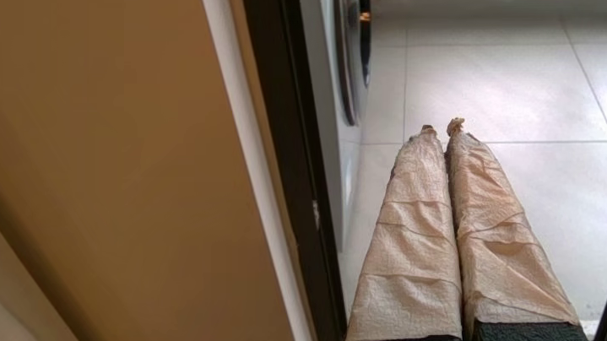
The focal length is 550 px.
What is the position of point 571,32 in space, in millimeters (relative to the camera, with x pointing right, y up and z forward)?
(1040, 542, 2034)

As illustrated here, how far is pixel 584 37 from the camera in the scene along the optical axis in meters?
1.989

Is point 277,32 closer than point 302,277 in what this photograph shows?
Yes

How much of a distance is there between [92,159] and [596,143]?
1419mm

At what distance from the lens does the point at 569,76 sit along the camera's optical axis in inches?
72.20

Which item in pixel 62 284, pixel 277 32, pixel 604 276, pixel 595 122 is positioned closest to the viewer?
pixel 277 32

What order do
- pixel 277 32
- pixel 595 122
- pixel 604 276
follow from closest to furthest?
pixel 277 32 → pixel 604 276 → pixel 595 122

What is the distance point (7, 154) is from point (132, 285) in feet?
0.824

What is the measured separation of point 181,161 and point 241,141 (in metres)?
0.084

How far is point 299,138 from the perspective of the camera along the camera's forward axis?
28.23 inches

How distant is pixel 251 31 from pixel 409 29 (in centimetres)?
173.1

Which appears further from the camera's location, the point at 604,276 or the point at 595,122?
the point at 595,122

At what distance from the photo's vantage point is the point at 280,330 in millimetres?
857

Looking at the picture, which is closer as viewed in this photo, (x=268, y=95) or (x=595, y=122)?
(x=268, y=95)

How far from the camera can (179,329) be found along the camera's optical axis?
913 millimetres

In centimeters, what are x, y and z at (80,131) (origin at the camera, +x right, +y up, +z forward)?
(-24.5, 4.4, 67.0)

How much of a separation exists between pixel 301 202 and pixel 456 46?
4.975 ft

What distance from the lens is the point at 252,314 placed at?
84.0cm

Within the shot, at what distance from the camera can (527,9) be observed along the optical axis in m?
2.212

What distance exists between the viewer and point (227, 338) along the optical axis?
0.903m

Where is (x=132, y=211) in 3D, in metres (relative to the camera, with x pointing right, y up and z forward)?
(-0.211, -0.052, 0.743)

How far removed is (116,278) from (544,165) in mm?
1184

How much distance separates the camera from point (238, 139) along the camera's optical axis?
624 millimetres
